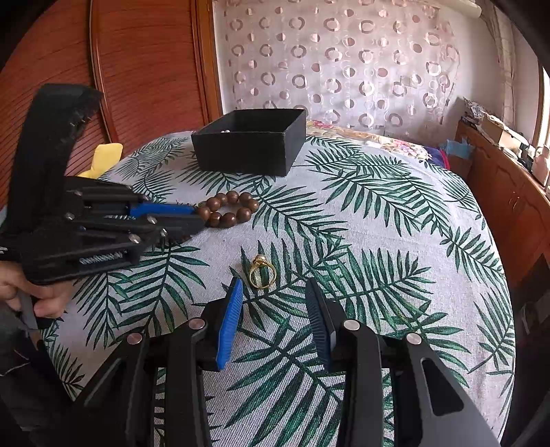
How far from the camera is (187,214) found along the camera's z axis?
16.3 cm

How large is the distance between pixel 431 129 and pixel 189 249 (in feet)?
7.299

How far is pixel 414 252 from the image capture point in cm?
15.6

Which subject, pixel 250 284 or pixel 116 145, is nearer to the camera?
pixel 250 284

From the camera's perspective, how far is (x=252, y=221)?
0.197 metres

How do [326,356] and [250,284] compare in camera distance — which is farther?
[250,284]

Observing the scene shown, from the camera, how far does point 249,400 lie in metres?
0.091

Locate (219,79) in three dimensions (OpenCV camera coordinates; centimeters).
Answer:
(-60.4, -169.1, 185.1)

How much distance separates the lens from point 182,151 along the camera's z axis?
0.351 metres

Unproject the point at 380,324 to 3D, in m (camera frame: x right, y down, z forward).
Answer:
(0.070, 0.061, 0.118)

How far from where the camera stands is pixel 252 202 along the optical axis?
0.200m

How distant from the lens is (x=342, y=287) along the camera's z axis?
14.1 cm

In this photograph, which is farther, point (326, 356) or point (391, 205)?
point (391, 205)

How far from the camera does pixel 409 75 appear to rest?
3.853 feet

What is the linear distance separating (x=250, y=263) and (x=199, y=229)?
0.053m

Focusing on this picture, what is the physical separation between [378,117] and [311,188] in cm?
195.8

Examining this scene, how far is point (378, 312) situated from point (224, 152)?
238 mm

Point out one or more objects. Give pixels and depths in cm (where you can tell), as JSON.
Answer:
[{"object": "black box", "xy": [251, 144], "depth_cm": 23.0}, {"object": "ring", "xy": [262, 272]}]
